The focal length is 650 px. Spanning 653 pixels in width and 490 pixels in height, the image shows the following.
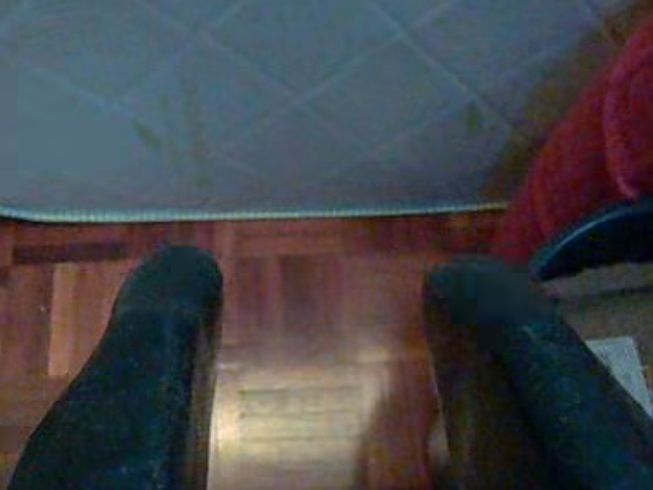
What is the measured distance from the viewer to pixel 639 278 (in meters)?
0.490

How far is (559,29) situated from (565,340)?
486 millimetres

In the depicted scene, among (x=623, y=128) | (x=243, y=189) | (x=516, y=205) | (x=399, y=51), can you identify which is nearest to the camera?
(x=623, y=128)

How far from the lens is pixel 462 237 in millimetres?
751

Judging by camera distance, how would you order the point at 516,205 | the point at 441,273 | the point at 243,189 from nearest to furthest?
the point at 441,273 → the point at 516,205 → the point at 243,189

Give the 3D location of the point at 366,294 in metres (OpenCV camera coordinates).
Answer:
(0.043, 0.054, 0.717)

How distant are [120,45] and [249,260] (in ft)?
1.007

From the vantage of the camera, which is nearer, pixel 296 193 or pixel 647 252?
pixel 647 252

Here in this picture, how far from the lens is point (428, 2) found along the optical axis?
1.516ft

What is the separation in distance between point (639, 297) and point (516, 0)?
0.244m

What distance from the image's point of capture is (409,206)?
740 mm

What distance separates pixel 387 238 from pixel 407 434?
0.708 feet

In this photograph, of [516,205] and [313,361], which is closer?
[516,205]

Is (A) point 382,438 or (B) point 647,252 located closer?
(B) point 647,252

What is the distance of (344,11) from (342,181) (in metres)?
0.242

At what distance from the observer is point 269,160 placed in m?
0.631

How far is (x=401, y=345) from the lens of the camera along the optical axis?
69.9 centimetres

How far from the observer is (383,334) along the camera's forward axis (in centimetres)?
70.2

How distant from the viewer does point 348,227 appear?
0.743m

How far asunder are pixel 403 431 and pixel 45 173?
443 millimetres

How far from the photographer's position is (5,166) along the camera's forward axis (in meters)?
0.607

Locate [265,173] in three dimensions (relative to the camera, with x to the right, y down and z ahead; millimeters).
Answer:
(-62, -73, 653)

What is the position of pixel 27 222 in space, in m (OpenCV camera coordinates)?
(-0.338, -0.026, 0.710)
